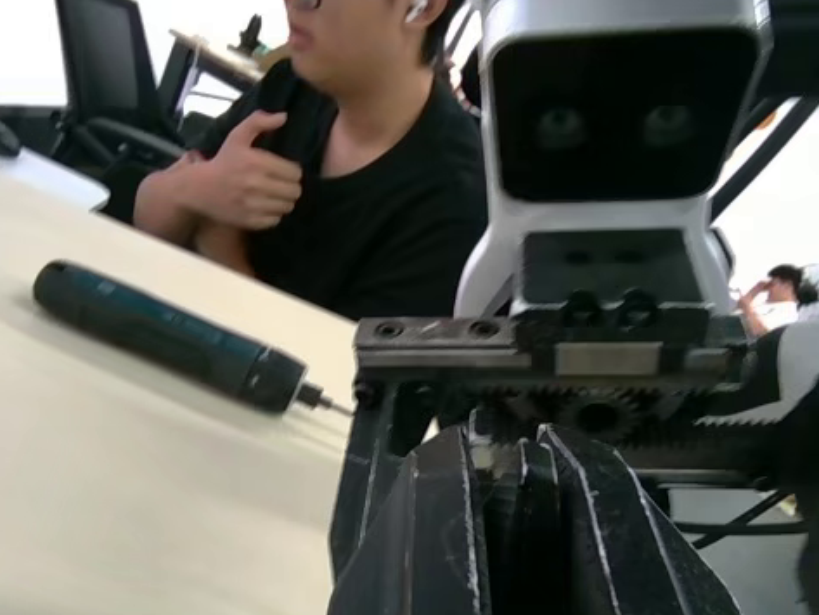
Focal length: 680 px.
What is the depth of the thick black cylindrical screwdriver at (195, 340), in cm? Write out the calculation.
True span ≈ 3.7 cm
Endpoints: (181, 373), (204, 321)
Span in pixels = √((204 - 181)² + (373 - 321)²) = 57 px
Distance = focal length × true span / span in pixels = 680 × 3.7 / 57 = 44.1 cm
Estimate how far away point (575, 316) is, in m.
0.12
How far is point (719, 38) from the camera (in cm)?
10.1
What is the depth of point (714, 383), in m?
0.12
